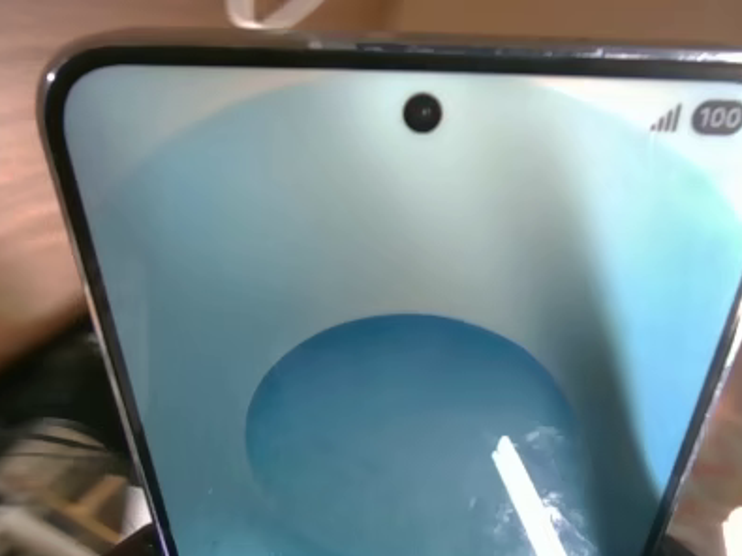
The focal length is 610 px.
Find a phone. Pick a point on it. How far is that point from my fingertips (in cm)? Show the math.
Where the fingertips would meet: at (399, 555), depth ≈ 9.5 cm
Phone: at (427, 237), depth ≈ 6.0 cm
Ahead = object depth - fingertip depth = 6.0 - 9.5 = -3.5 cm
Right of the fingertips ≈ 0.3 cm
Down from the fingertips ≈ -4.4 cm
Total distance = sqrt(ahead^2 + right^2 + down^2) = sqrt((-3.5)^2 + 0.3^2 + (-4.4)^2) = 5.6 cm
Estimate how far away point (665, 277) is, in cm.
6.1
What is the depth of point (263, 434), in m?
0.072
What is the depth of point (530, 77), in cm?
5.2
